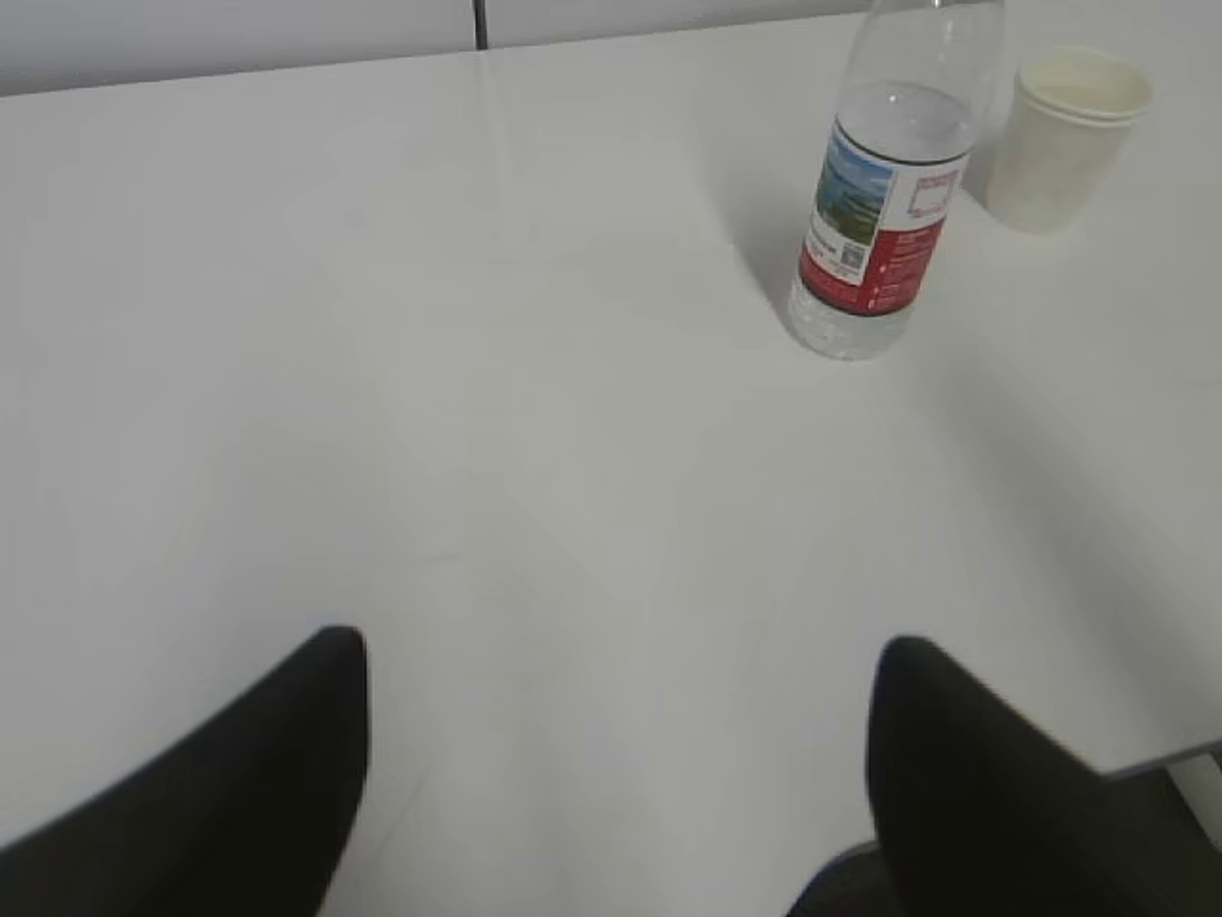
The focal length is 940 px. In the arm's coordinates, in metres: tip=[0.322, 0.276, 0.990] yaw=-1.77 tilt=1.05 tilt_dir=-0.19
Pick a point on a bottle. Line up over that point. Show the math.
Bottle: pixel (884, 220)
Spot straight below the gripper: below the picture
Gap right in the picture ≈ 0.111 m
Gap up in the picture ≈ 0.283 m
Picture right, in the arm's axes = (cos(yaw), sin(yaw)) = (cos(-1.77), sin(-1.77)) = (-0.198, -0.980)
Picture up, in the arm's axes = (-sin(yaw), cos(yaw)) = (0.980, -0.198)
Move = gap right × picture right + gap up × picture up = 0.111 × (-0.198, -0.980) + 0.283 × (0.980, -0.198) = (0.255, -0.165) m
Target = tip + move = (0.322, 0.276) + (0.255, -0.165) = (0.577, 0.111) m
Length of the move = √(0.255² + (-0.165)²) = 0.304 m
Already lined up (within 0.02 m)? 0.304 ≥ 0.02, so no
